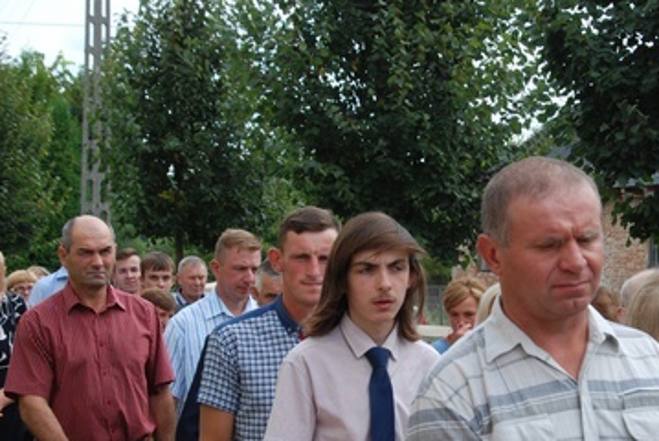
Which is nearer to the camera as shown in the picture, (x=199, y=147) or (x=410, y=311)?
(x=410, y=311)

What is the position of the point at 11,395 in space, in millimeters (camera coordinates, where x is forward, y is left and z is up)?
(6470, 1415, -787)

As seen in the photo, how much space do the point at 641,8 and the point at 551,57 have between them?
38.6 inches

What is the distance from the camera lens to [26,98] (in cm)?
3229

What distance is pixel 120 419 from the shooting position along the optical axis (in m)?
6.52

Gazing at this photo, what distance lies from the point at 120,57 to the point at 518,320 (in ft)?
60.5

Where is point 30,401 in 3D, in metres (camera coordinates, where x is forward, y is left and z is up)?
(6.36, 1.31, -0.80)

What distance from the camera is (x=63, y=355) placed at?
21.4ft

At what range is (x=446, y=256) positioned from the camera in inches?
592

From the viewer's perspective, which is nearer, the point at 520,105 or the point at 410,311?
the point at 410,311

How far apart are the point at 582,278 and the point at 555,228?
12cm

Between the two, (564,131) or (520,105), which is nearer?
(564,131)

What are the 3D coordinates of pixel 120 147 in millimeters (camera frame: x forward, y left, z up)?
(20611, 2959, 1022)

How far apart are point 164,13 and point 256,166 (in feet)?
8.57

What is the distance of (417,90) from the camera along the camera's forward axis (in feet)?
46.8

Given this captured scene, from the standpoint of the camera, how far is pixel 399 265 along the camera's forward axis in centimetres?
461

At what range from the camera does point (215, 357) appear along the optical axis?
206 inches

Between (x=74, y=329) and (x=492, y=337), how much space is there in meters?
3.76

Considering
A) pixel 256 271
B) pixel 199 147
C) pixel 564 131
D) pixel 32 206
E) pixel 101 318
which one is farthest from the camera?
pixel 32 206

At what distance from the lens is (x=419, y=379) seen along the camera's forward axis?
461 cm

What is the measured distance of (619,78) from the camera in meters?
10.2

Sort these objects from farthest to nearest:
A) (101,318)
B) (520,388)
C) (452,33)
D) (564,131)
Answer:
(452,33) > (564,131) > (101,318) > (520,388)

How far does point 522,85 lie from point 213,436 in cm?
1010
